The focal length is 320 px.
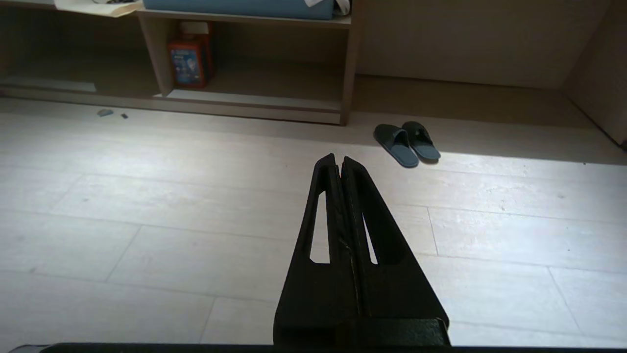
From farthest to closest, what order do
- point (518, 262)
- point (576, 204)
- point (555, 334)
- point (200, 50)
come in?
1. point (200, 50)
2. point (576, 204)
3. point (518, 262)
4. point (555, 334)

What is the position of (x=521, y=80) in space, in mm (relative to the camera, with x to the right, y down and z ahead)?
(1121, -519, 1697)

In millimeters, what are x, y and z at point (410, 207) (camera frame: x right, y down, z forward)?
(315, 104, 1046)

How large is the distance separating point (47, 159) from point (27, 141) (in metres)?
0.168

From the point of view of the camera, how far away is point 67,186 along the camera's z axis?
1.050m

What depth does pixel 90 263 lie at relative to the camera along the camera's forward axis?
84.6cm

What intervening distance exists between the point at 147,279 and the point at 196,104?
81.6cm

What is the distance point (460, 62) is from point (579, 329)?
1.339 m

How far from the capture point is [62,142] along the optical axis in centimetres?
122.1

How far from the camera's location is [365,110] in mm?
1482

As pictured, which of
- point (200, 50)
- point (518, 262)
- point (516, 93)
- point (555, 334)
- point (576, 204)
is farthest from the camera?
point (516, 93)

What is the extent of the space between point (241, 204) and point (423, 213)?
1.946 ft

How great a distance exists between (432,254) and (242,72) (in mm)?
1219

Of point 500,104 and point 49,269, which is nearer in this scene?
point 49,269

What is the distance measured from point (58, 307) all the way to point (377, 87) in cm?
153.2

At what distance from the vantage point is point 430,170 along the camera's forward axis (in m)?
1.184

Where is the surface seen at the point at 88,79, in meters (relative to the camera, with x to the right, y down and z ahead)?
(-1.066, -0.451, 1.467)

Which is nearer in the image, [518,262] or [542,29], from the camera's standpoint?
[518,262]

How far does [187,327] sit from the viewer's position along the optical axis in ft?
2.412

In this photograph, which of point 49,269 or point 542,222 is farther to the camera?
point 542,222

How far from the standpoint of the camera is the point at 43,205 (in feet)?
3.232

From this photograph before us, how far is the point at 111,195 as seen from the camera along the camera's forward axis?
102.8 cm

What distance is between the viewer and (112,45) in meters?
1.733
